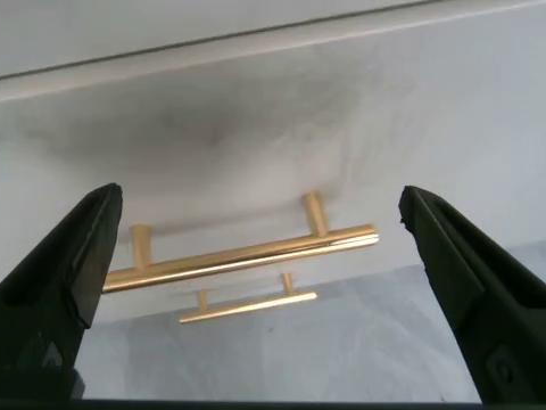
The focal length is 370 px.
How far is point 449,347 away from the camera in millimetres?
596

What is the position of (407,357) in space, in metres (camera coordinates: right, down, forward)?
(0.205, 0.234, 0.590)

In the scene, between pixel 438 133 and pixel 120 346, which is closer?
pixel 438 133

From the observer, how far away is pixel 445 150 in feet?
0.683

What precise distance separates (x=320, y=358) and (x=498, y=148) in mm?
455

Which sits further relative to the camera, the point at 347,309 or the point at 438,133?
the point at 347,309

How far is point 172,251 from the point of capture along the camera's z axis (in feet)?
0.788

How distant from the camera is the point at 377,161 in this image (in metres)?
0.198

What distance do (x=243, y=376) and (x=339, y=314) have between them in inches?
7.06

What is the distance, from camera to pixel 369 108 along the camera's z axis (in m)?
0.155

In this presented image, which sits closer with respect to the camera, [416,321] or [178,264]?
[178,264]

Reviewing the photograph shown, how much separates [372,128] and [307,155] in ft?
0.101

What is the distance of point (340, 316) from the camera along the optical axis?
1.992 feet

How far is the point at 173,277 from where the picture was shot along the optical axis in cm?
19.8

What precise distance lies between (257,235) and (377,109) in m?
0.127

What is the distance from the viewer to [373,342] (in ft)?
1.954

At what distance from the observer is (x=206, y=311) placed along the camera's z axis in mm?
408

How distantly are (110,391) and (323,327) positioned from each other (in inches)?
13.77

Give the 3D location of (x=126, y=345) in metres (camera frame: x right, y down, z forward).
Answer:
(-0.240, 0.230, 0.583)

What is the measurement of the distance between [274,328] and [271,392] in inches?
3.68

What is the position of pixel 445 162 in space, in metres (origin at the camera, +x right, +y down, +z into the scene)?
(0.098, -0.025, 0.223)
